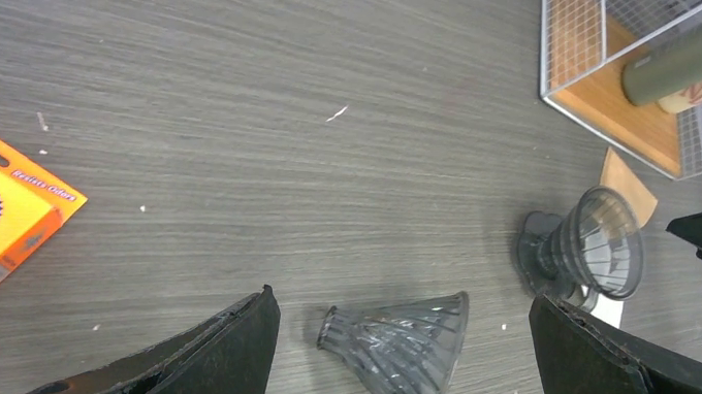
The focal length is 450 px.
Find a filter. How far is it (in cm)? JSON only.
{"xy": [395, 342], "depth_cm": 28.3}
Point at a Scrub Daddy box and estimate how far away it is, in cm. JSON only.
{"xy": [28, 201], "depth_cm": 20.5}
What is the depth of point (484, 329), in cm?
40.5
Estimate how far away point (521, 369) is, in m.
0.42
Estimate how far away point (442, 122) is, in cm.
42.0
